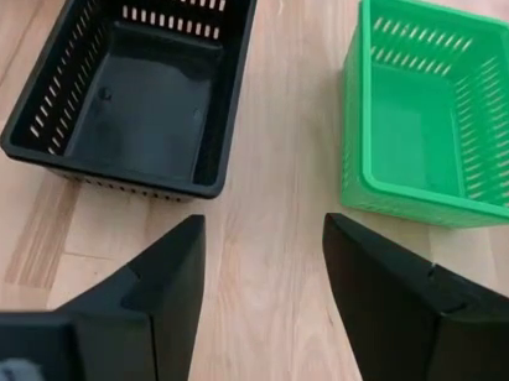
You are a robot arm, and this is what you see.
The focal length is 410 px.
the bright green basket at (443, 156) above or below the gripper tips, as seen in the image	above
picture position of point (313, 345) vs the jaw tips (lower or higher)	lower
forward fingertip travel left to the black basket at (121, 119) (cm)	16.7
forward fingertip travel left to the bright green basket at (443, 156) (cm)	18.1
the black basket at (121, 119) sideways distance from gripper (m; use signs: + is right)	-0.081
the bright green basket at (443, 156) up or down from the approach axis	down
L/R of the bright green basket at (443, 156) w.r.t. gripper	right
